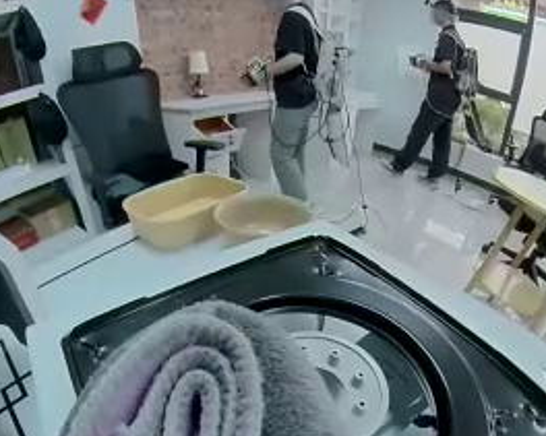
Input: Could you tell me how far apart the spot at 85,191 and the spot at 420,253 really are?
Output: 7.1 ft.
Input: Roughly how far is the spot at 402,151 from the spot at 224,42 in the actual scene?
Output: 6.7 ft.
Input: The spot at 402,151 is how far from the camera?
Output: 11.5 ft.
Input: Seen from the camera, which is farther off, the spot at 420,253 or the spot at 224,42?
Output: The spot at 224,42.
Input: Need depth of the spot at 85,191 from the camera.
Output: 5.4 ft.
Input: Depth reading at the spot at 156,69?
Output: 8.2 ft.
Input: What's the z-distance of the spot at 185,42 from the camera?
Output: 8.6 ft.
